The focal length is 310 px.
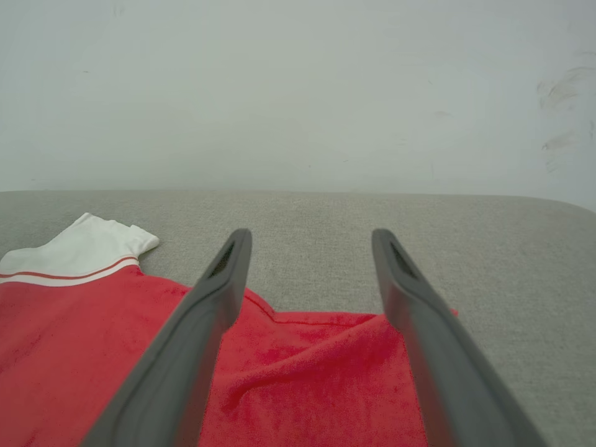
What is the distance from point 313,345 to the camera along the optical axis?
0.210m

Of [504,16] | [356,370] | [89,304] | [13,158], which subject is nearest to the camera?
[356,370]

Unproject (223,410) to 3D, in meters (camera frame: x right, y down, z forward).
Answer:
(-0.045, 0.112, 0.182)

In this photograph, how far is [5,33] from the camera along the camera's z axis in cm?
55.0

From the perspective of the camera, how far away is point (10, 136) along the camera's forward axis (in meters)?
0.681

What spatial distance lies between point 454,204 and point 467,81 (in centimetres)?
23.4

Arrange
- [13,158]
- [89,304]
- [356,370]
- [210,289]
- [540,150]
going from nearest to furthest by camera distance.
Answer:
[210,289]
[356,370]
[89,304]
[540,150]
[13,158]

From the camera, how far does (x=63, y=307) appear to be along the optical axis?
0.265 metres

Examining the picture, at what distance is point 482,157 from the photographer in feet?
1.745

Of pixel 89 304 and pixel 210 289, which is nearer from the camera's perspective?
pixel 210 289

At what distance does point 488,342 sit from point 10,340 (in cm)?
36.7

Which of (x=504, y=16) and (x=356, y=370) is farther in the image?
(x=504, y=16)

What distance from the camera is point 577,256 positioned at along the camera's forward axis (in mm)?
290

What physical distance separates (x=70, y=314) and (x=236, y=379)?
171 mm

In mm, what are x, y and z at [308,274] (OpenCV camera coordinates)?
(9, 47, 282)

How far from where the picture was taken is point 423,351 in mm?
69

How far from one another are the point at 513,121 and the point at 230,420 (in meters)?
0.586

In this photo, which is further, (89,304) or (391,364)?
(89,304)

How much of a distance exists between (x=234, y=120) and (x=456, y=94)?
0.387m

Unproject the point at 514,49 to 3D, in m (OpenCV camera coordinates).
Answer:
(0.328, -0.265, 0.439)

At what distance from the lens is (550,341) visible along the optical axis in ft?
0.699

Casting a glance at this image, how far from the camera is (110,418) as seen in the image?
5.4 centimetres

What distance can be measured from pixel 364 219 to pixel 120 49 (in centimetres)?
52.5
